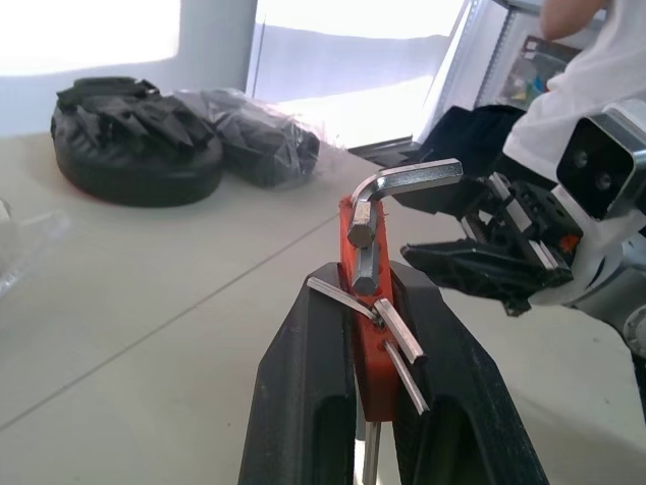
I want to know how far the point at x=301, y=307 is from the loose hex key @ x=409, y=178. Roughly is fine.

Roughly 4 cm.

Estimate the real-world distance between the point at x=447, y=318 and the point at x=487, y=205. Roughly is fine.

About 18 cm, straight-line.

Checking: how far is the point at x=574, y=248 from the point at x=599, y=279? Roughly is fine.

It comes to 4 cm.

Say how much deeper the point at x=570, y=215 sits than the point at x=447, y=318. Roughly is fine.

Just about 14 cm.

